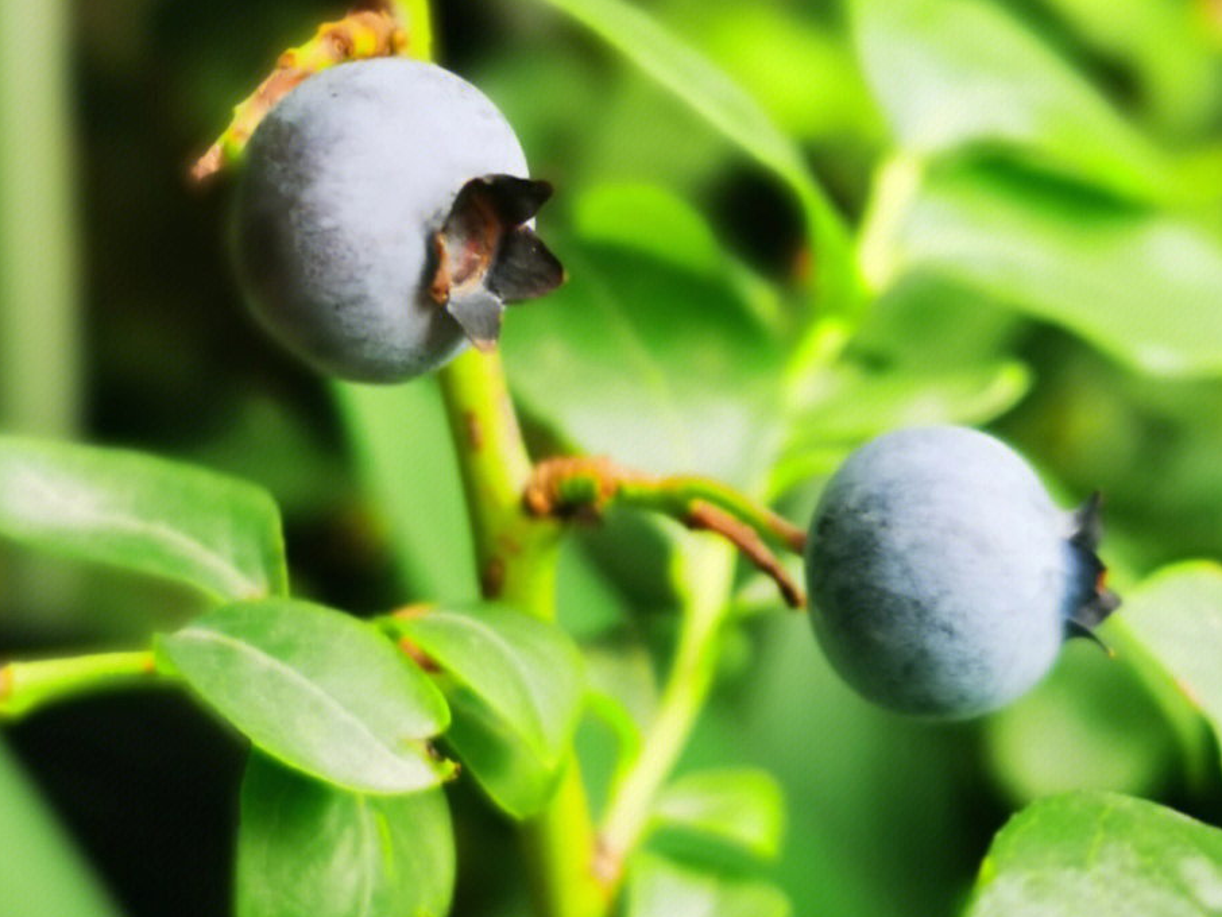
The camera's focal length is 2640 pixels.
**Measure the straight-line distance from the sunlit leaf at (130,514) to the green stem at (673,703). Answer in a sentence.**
The actual distance between the sunlit leaf at (130,514) and the green stem at (673,703) is close to 1 inch.

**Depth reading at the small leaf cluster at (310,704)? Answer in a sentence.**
The camera sees the small leaf cluster at (310,704) at a depth of 4 inches.

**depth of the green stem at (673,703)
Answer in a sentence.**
The green stem at (673,703) appears at a camera distance of 5 inches.

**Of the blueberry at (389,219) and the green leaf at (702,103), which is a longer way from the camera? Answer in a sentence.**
Of the blueberry at (389,219) and the green leaf at (702,103), the one sitting further away is the green leaf.

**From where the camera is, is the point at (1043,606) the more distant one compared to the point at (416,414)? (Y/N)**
N.

